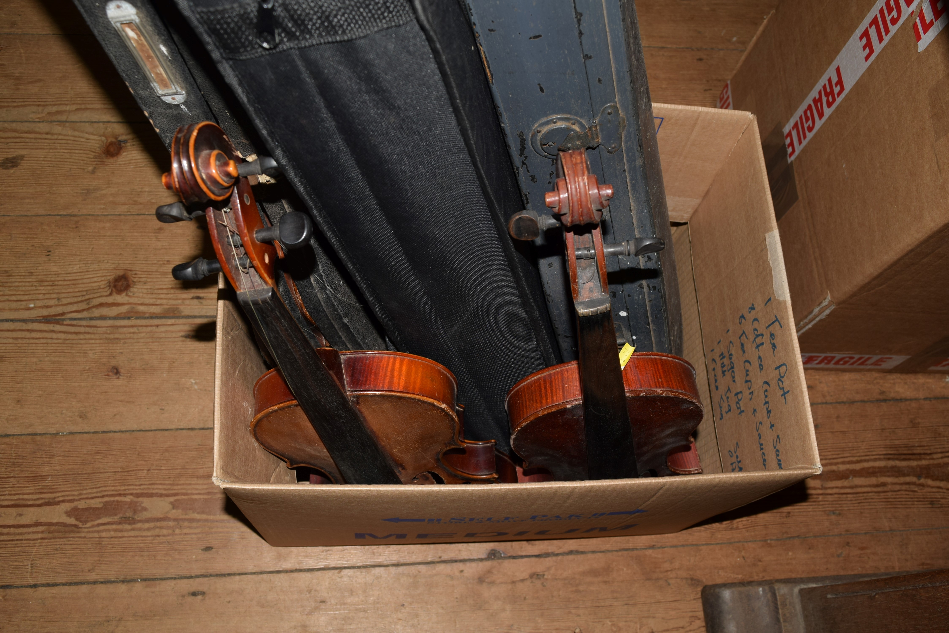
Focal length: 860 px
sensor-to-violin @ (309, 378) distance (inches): 24.7
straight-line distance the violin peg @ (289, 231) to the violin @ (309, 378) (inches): 5.0
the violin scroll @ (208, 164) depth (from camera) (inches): 20.2
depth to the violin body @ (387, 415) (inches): 27.1
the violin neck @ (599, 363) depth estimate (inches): 25.0
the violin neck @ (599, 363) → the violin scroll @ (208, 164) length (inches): 12.0
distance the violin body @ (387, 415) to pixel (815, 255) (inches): 17.9
